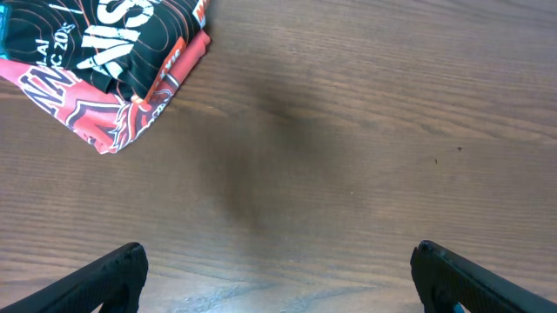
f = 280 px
The surface at [361, 94] is at a depth of 36.4 centimeters.
From the lens, the surface at [174, 163] is about 31.5 centimeters away.
In terms of distance to the camera, between the surface at [132, 89] and the surface at [284, 82] the larger belongs to the surface at [284, 82].
The distance from the camera to the surface at [325, 243] is 30.2 centimeters.
The surface at [325, 243] and the surface at [132, 89] sit about 24.8 centimeters from each other.
Along the camera's viewing axis, the surface at [293, 241] is 30.0 centimeters out.
Looking through the camera, the surface at [243, 96] is about 34.8 centimeters away.
